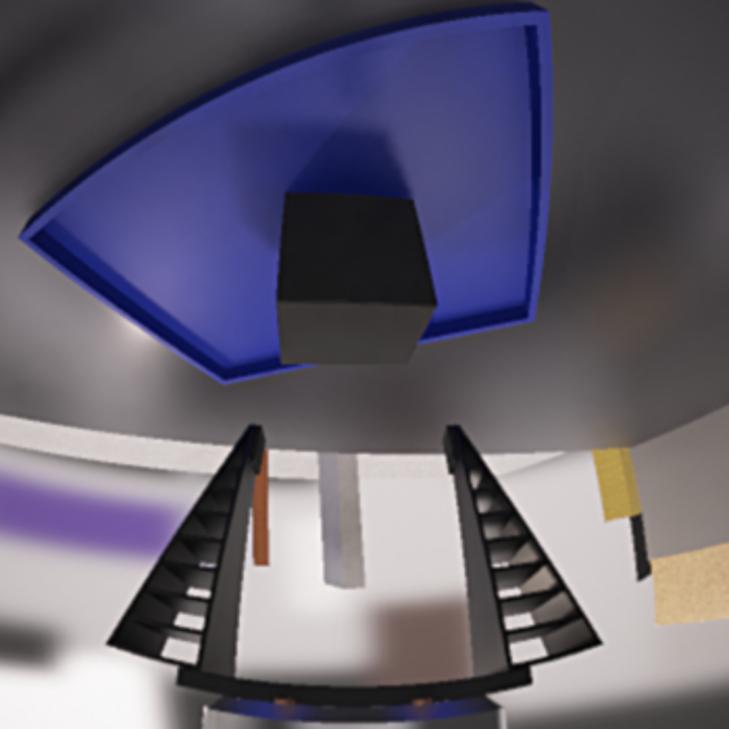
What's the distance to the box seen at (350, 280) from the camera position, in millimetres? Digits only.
154
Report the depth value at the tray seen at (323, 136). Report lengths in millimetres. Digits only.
148
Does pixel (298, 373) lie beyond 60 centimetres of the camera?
no
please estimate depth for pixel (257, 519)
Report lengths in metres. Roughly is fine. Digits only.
2.04
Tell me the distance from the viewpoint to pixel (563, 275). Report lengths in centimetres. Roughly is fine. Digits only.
25
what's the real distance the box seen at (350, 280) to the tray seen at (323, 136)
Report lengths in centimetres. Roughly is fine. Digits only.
7
